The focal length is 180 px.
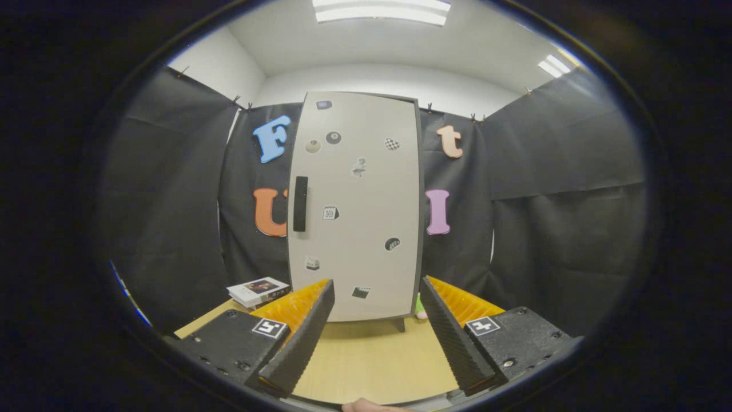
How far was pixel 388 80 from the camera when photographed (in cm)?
117.0

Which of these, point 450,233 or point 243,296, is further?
point 450,233

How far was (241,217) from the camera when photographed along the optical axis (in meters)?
0.88

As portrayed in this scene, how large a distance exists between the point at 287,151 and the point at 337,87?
77.0cm

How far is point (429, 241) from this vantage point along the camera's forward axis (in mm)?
1054

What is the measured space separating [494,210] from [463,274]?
52.8 centimetres

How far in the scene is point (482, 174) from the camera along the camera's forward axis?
3.474 feet

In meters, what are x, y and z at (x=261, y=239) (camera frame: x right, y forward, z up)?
(-0.622, 0.895, -0.205)

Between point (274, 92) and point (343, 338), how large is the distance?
193.3 centimetres

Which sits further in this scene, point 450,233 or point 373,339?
point 450,233

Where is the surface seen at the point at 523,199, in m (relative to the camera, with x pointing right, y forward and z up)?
(0.890, 0.796, 0.053)

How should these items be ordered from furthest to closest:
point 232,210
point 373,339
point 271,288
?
point 232,210, point 271,288, point 373,339

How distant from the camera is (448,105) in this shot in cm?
114.9

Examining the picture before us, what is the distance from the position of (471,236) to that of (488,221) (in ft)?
0.55

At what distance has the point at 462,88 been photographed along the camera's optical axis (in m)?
1.19

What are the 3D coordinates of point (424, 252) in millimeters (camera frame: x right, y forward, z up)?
(320, 1050, -305)

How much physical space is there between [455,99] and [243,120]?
5.537 ft

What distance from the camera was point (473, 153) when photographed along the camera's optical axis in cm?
108.1

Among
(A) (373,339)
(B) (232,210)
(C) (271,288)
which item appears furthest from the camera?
(B) (232,210)

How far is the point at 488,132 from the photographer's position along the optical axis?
1.02 m

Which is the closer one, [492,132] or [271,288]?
[271,288]

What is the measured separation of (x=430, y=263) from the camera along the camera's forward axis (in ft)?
3.42

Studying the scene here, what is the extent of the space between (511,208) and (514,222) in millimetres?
105
